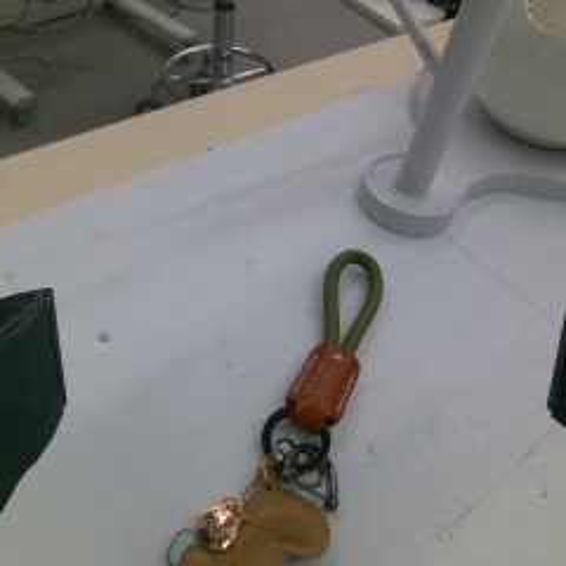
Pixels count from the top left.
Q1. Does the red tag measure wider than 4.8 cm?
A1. No.

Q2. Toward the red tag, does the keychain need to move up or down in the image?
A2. up

